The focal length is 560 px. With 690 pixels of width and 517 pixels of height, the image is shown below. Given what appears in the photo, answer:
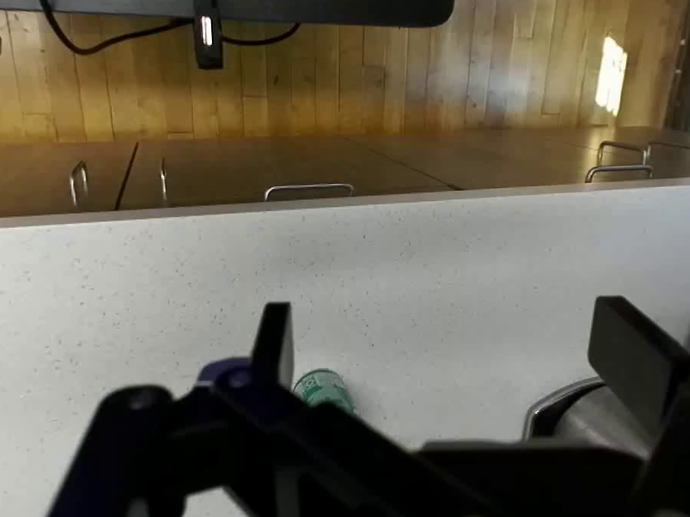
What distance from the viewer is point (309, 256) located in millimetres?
526

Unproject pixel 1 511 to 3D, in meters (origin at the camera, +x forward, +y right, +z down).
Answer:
(0.522, -0.326, 0.240)

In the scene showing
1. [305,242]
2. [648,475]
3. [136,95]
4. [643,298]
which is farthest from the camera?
[136,95]

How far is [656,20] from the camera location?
58.14 inches

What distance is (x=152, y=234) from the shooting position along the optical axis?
18.64 inches

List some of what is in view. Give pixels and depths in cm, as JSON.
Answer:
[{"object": "can", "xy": [322, 388], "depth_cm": 56.8}]

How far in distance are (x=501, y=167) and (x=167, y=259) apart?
1.714ft

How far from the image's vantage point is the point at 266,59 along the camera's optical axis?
1197 mm

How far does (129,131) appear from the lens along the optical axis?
1.146m

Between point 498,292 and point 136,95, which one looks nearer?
point 498,292

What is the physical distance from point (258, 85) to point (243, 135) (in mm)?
111

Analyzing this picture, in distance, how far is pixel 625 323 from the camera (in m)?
0.143

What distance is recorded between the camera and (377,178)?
2.346 feet

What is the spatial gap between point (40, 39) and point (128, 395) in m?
1.181

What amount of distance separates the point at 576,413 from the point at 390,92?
2.895 feet

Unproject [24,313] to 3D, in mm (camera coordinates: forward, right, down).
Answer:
(465, -269, 46)

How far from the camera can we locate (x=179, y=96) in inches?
45.61
